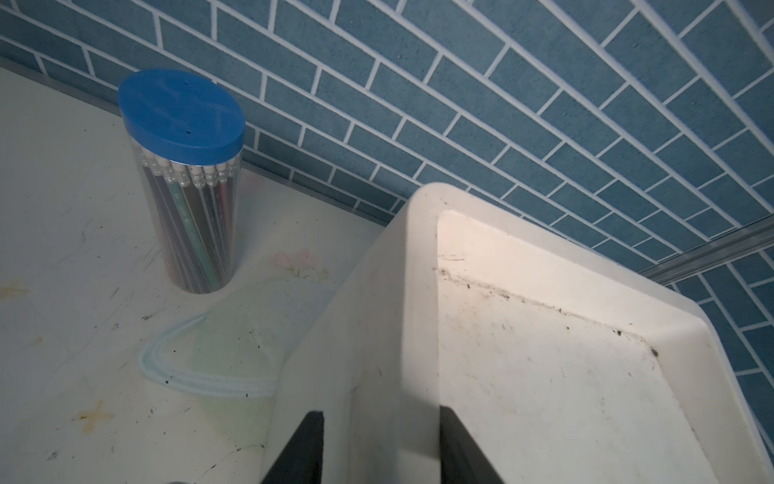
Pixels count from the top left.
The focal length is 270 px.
The blue-lidded pencil tube is how far from the camera? Use centimeters. Number only.
Answer: 17.2
How far does the blue-lidded pencil tube extend at its longest? Use centimeters. Number only.
Answer: 19.8
